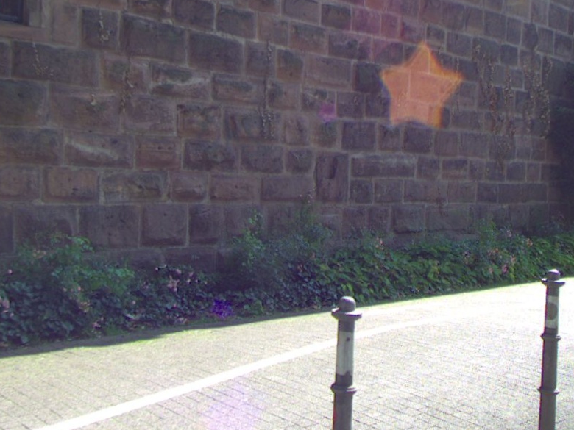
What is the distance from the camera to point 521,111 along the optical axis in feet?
43.6

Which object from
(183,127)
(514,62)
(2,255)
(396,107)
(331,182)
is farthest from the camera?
(514,62)

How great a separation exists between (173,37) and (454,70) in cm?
539

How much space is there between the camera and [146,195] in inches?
317

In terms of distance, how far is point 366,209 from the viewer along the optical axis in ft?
34.5

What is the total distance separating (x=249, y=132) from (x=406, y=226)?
10.9 feet

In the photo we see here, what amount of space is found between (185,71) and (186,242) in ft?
6.20

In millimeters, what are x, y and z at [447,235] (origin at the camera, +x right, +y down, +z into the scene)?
(2600, 315, 11886)

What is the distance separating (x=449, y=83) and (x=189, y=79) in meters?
5.02

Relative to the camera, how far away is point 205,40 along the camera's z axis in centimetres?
848

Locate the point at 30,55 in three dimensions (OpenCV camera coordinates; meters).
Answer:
(-2.49, -1.49, 7.02)

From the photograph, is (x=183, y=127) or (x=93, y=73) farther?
(x=183, y=127)

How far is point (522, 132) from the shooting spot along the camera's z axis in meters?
13.3

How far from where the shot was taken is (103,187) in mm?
7710

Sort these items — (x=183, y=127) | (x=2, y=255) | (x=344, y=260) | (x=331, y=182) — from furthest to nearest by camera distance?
(x=331, y=182)
(x=344, y=260)
(x=183, y=127)
(x=2, y=255)

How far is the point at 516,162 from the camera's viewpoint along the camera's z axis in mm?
13201

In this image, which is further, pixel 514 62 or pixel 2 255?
pixel 514 62

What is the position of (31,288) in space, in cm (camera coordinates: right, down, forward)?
(-222, 61, 628)

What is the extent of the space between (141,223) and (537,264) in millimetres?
6117

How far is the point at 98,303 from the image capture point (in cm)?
663

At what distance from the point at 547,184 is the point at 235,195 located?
752 cm

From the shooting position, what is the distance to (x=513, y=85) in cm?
1301

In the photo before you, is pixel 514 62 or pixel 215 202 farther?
pixel 514 62
